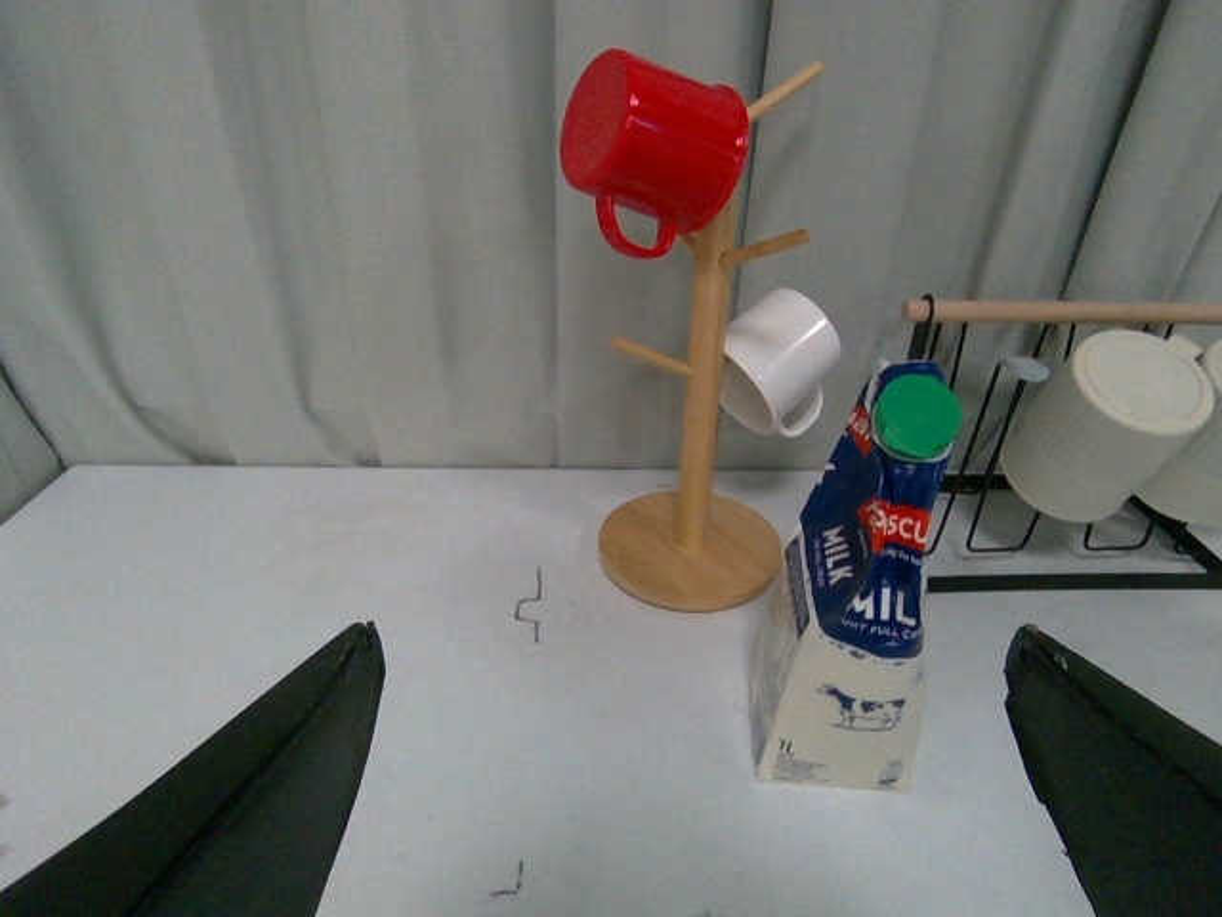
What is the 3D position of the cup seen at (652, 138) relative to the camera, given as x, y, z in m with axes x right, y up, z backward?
(0.019, 0.150, -0.343)
